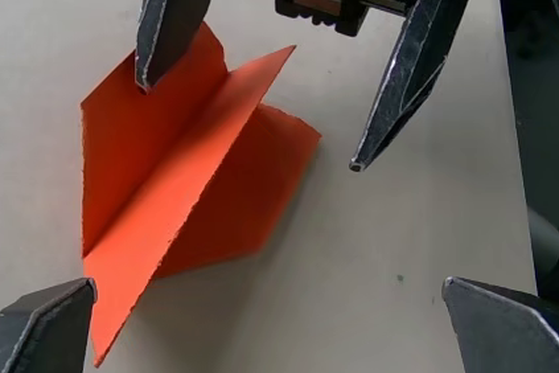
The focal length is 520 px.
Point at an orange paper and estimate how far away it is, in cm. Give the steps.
Position in the image: (194, 165)
Endpoints: (103, 80), (231, 257)
Size in pixels = √((231 - 103)² + (257 - 80)²) = 218 px
True size ≈ 7.4 cm
Depth = focal length × true size / size in pixels = 520 × 7.4 / 218 = 17.7 cm
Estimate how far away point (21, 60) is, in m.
0.216
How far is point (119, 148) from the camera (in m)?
0.171
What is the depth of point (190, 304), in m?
0.178
